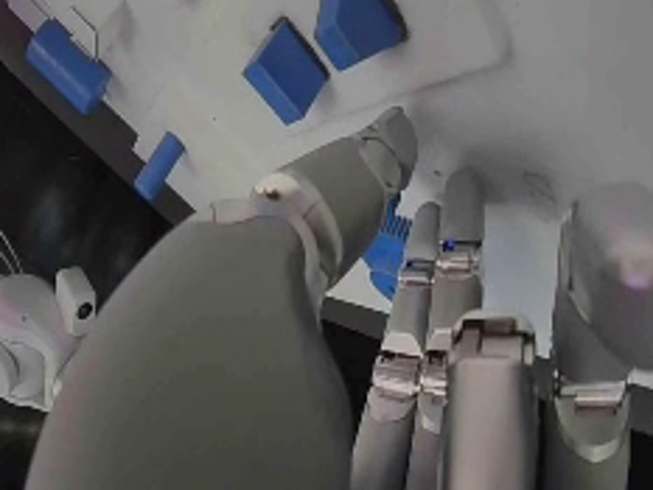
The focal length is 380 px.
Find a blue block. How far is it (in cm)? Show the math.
Position in the image: (284, 71)
Edge pixels: (261, 46), (314, 100)
Span in the image = sqrt((314 - 261)**2 + (100 - 46)**2) = 76 px
Real span ~ 2.2 cm
Distance from the camera = focal length * real span / span in the image = 380 * 2.2 / 76 = 11.0 cm
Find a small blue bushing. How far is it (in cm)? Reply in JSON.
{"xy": [354, 21], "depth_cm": 8.0}
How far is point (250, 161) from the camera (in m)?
0.23
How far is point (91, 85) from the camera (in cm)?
22.9
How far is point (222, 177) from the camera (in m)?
0.26
